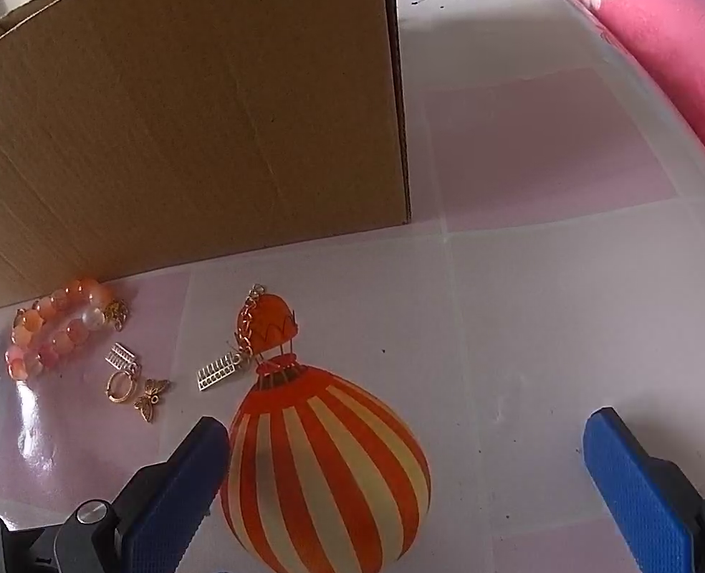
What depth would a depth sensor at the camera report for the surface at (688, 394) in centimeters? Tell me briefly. Roughly 10.2 cm.
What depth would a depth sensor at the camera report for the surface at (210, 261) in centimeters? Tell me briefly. Roughly 16.7 cm.
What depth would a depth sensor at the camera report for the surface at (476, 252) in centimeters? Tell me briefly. Roughly 14.7 cm.
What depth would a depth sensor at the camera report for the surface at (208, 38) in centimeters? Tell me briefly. Roughly 9.9 cm.
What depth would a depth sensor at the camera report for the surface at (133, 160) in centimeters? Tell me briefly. Roughly 12.4 cm.
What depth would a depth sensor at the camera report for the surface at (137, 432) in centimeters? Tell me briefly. Roughly 13.1 cm.
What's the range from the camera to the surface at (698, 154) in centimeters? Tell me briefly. 14.9 cm.
